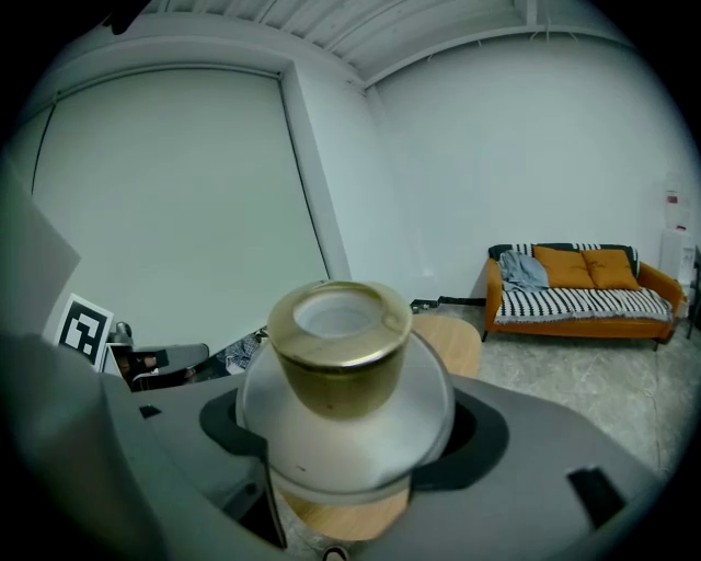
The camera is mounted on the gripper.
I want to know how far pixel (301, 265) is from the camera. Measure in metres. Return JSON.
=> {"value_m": 1.073}
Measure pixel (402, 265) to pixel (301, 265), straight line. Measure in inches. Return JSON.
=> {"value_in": 39.4}
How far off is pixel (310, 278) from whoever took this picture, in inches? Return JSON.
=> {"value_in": 44.2}
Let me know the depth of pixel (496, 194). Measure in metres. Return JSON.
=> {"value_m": 1.089}
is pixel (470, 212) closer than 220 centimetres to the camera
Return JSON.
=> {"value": true}
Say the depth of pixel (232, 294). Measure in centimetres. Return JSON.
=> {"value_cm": 75.9}
